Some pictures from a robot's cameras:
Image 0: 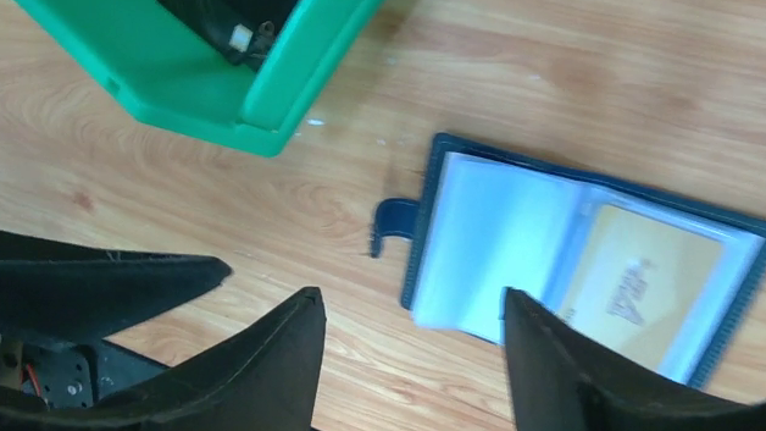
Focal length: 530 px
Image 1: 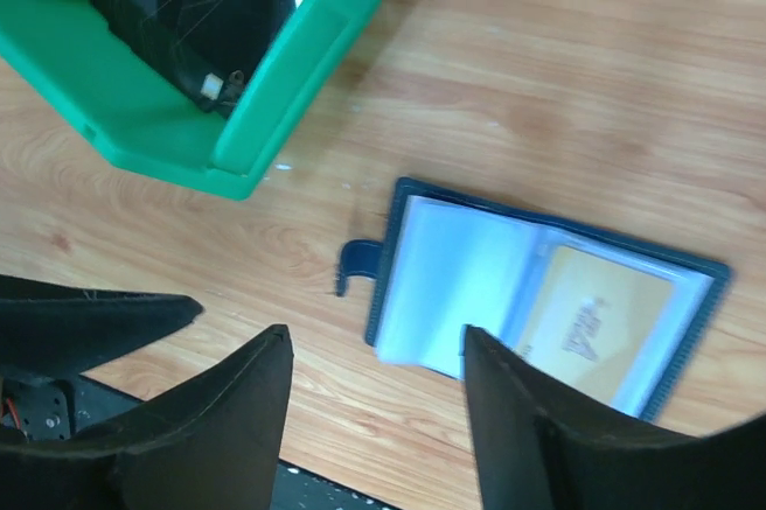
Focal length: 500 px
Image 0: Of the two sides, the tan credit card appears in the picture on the right.
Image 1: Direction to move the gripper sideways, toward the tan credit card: right.
